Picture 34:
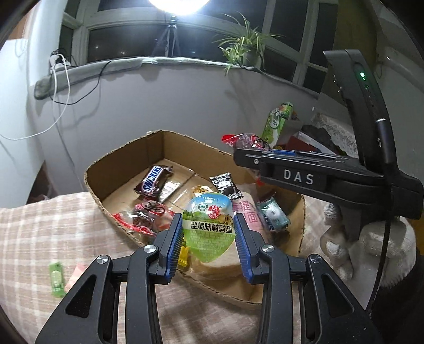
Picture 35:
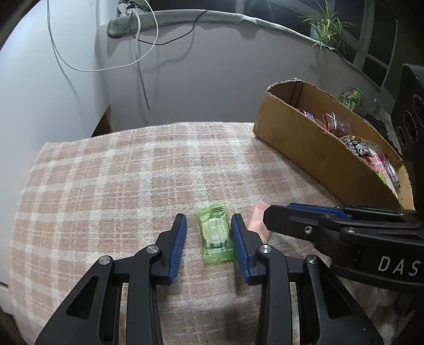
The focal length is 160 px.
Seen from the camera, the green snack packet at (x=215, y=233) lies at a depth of 11.9 centimeters.
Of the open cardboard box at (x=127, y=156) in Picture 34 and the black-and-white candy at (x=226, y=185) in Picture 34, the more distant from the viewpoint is the open cardboard box.
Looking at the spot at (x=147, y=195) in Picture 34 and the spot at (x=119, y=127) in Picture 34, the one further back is the spot at (x=119, y=127) in Picture 34.
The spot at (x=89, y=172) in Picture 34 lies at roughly 17.1 centimeters from the camera.
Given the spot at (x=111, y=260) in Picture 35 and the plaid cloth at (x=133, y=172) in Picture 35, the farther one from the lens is the plaid cloth at (x=133, y=172) in Picture 35.
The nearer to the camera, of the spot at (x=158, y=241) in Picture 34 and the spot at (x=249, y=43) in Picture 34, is the spot at (x=158, y=241) in Picture 34.
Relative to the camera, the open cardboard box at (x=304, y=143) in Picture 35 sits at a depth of 14.3 centimeters.
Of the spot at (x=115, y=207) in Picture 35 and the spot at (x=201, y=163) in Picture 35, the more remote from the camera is the spot at (x=201, y=163) in Picture 35.
